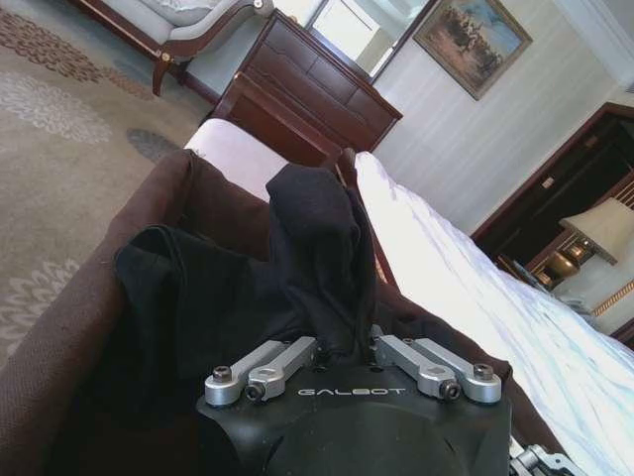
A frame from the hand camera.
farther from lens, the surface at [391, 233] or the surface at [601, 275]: The surface at [601, 275].
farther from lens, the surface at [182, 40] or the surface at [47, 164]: The surface at [182, 40].
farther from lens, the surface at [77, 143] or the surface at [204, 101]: The surface at [204, 101].
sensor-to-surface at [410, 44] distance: 10 ft.
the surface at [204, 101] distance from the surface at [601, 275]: 10 ft.
